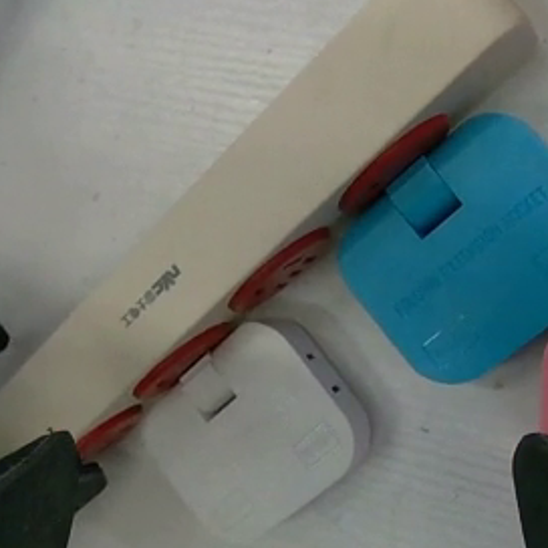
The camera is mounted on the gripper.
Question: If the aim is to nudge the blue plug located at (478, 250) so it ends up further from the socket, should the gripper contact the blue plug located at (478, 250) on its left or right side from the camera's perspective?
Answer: left

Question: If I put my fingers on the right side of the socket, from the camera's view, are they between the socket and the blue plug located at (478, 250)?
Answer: yes

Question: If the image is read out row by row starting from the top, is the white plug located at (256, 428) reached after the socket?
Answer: yes

